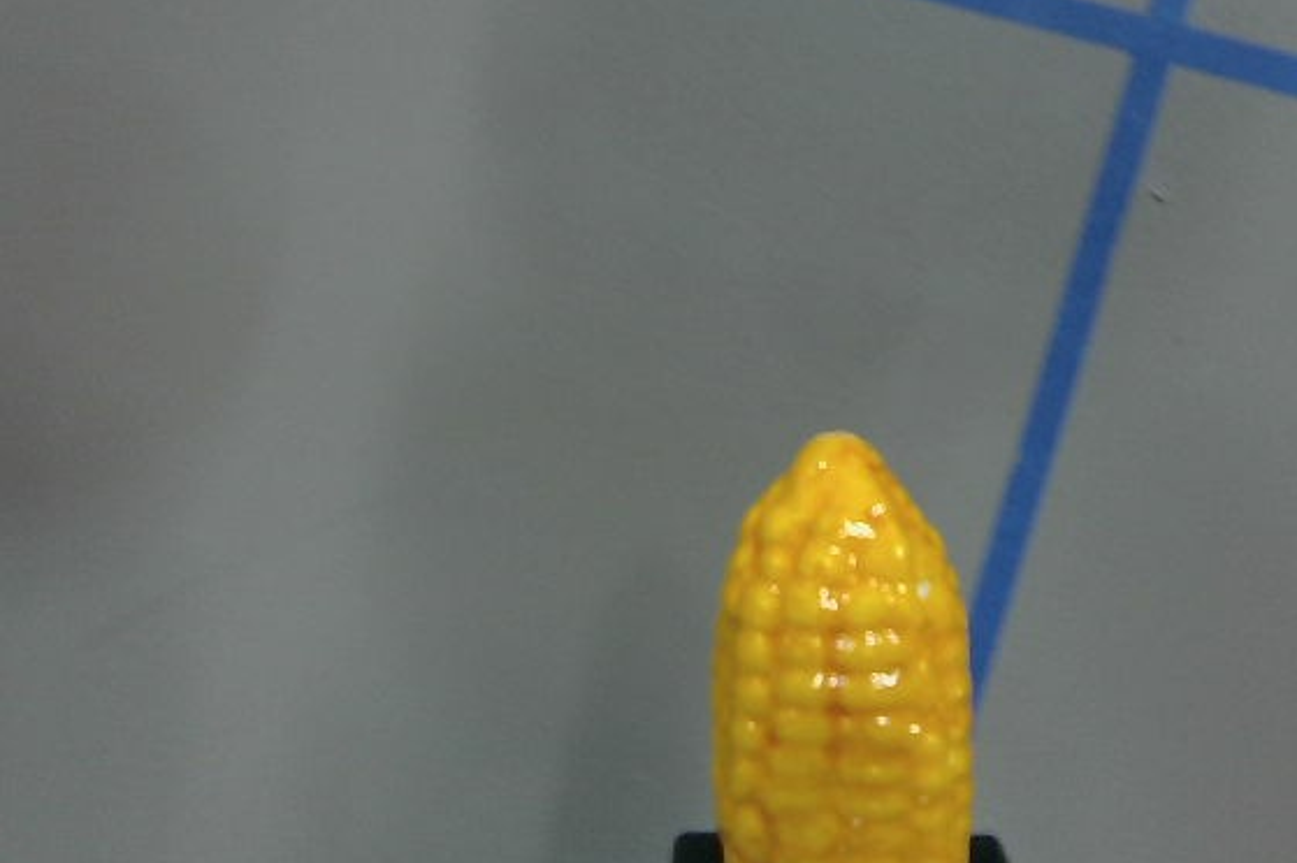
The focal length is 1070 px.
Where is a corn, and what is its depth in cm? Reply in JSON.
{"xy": [843, 636], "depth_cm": 14.9}
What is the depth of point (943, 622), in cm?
15.4
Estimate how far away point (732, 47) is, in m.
0.284
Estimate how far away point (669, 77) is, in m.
0.286
